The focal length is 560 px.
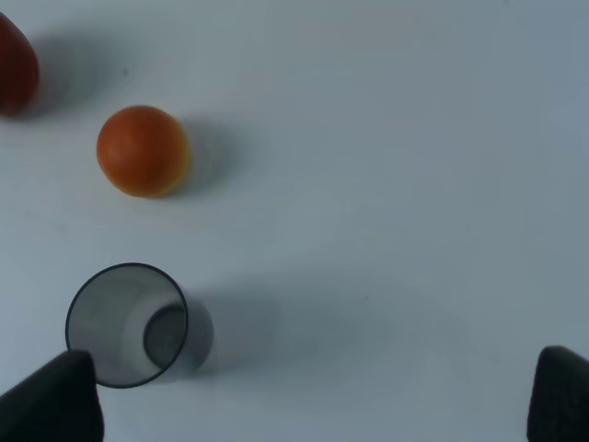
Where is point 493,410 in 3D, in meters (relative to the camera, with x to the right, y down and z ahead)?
(0.137, 0.131, 0.394)

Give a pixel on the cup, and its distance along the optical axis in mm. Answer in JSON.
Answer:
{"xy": [130, 324], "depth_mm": 381}

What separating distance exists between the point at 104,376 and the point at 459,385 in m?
0.238

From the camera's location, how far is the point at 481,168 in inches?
16.83

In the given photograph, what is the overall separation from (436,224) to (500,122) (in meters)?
0.095

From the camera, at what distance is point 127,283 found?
0.344 m

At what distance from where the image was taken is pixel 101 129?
0.397 m

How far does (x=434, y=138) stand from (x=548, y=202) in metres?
0.096

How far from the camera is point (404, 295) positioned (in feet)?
1.341

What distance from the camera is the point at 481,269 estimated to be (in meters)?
0.412

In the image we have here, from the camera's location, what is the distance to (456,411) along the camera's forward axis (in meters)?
0.394

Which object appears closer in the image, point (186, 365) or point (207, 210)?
point (186, 365)

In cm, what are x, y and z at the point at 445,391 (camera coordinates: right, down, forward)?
(10.5, 11.9, 39.6)

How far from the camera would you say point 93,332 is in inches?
12.93

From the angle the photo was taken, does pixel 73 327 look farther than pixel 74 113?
No

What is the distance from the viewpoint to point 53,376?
0.106m
